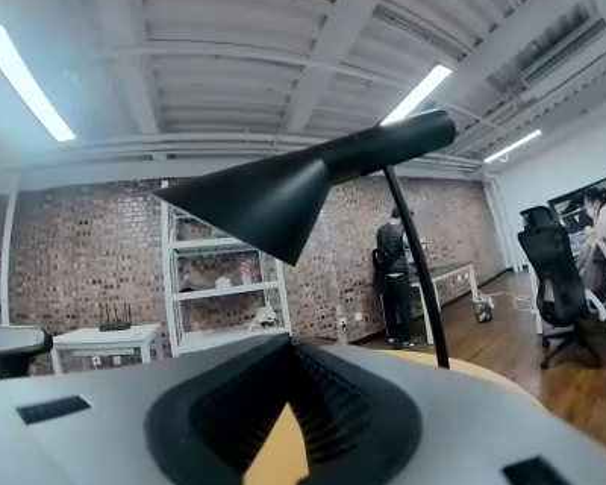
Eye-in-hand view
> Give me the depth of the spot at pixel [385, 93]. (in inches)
90.9 inches
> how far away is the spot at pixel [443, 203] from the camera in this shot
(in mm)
3798 millimetres
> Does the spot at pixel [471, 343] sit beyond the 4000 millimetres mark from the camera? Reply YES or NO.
NO
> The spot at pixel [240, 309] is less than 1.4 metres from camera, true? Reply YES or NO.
NO
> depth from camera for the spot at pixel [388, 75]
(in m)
2.035 metres
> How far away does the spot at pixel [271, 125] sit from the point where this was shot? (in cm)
265.6 centimetres
